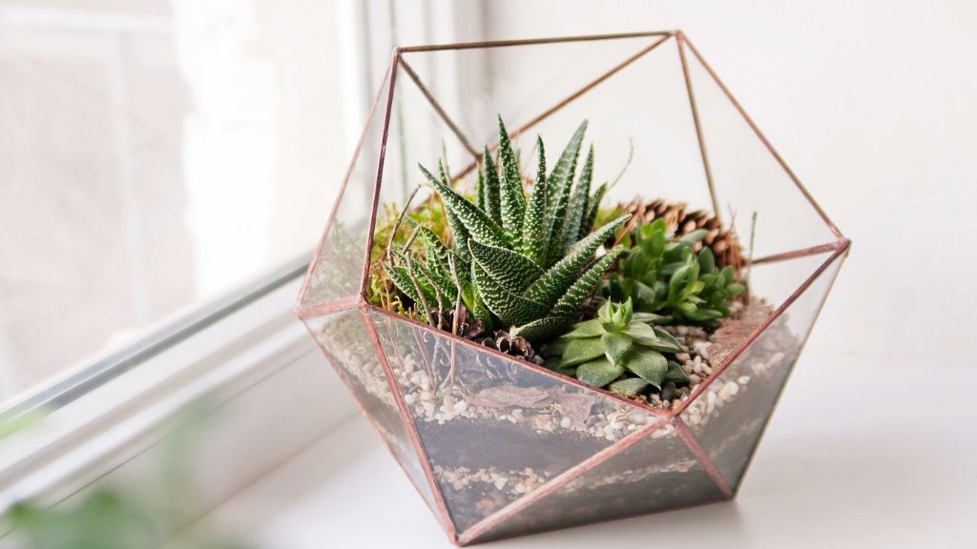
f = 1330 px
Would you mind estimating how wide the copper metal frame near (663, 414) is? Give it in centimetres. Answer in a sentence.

In reality, the copper metal frame near (663, 414) is 19.7 centimetres wide.

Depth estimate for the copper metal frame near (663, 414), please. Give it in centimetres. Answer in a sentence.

The estimated depth of the copper metal frame near (663, 414) from the camera is 44.8 centimetres.

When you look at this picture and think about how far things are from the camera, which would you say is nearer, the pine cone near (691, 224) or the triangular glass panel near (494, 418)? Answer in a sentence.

In the comparison between the pine cone near (691, 224) and the triangular glass panel near (494, 418), the closer to the camera is the triangular glass panel.

